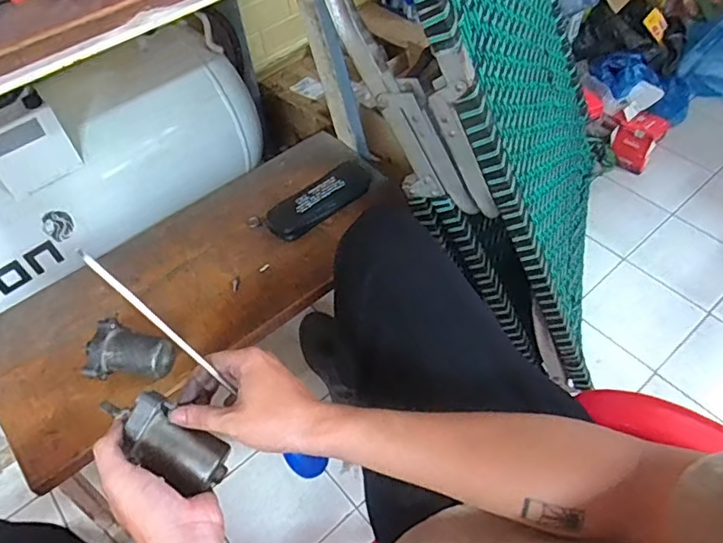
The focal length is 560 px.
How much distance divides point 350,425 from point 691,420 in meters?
0.27

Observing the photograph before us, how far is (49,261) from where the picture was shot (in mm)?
936

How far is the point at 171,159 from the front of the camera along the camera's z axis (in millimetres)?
1005

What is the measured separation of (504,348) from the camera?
21.02 inches

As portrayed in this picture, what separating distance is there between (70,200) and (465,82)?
0.70 meters

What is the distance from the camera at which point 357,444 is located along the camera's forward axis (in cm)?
43.8

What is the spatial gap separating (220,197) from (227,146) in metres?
0.22

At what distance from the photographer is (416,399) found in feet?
1.82

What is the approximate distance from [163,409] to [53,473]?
25.5 centimetres

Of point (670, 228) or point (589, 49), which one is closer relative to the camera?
point (670, 228)

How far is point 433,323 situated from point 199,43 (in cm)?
75.7

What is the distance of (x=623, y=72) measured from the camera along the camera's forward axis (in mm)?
1494

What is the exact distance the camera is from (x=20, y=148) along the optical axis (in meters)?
0.84

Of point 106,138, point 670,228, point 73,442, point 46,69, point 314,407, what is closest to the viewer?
point 314,407

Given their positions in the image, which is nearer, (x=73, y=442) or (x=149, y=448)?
(x=149, y=448)

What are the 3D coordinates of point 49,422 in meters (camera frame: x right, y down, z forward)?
(-0.367, 0.177, 0.654)

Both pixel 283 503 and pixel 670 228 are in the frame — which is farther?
pixel 670 228

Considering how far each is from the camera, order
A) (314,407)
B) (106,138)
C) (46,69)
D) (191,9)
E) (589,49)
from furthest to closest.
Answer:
1. (589,49)
2. (106,138)
3. (191,9)
4. (46,69)
5. (314,407)

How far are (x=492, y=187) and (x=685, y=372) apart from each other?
0.67 metres

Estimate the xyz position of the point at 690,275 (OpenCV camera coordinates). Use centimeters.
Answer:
(69.9, 0.9, 118.3)

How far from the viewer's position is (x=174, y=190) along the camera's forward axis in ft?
3.36

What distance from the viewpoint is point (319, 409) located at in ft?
1.47

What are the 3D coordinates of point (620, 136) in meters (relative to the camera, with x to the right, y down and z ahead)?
(0.634, -0.332, 1.364)
